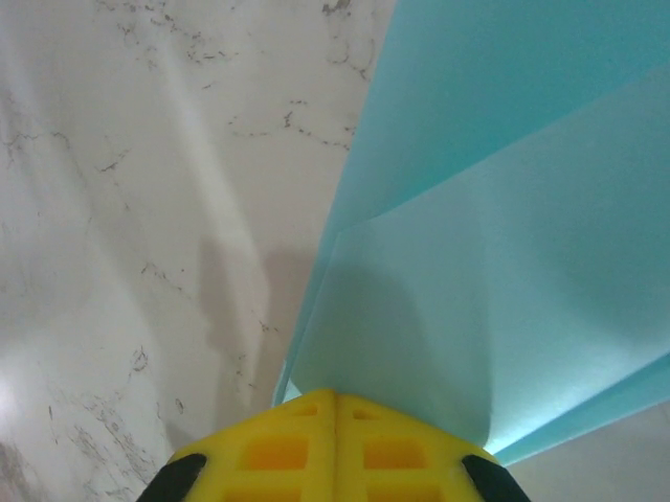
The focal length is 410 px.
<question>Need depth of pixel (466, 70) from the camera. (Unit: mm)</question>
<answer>68 mm</answer>
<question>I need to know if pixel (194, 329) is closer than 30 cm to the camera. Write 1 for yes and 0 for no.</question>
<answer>1</answer>
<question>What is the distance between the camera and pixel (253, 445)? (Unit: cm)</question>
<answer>7.0 cm</answer>
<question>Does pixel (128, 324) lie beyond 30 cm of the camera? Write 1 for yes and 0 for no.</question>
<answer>0</answer>
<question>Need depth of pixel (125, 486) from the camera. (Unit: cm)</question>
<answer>17.4 cm</answer>
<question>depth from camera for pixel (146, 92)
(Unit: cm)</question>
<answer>12.6 cm</answer>
